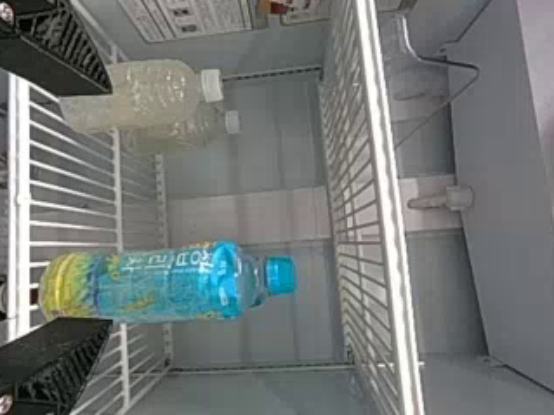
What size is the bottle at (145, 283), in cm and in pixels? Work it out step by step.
Actual size: about 20.7 cm
Edges: (40, 289), (295, 276)
Size in pixels = sqrt((295 - 40)^2 + (289 - 276)^2) = 255 px
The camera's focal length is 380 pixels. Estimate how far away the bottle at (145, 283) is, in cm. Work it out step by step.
Depth = focal length * actual size / size in pixels = 380 * 20.7 / 255 = 30.8 cm
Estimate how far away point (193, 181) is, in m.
0.642
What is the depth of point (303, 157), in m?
0.628
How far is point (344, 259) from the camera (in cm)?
54.0
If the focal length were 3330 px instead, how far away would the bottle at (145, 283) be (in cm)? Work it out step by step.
Depth = focal length * actual size / size in pixels = 3330 * 20.7 / 255 = 270.3 cm
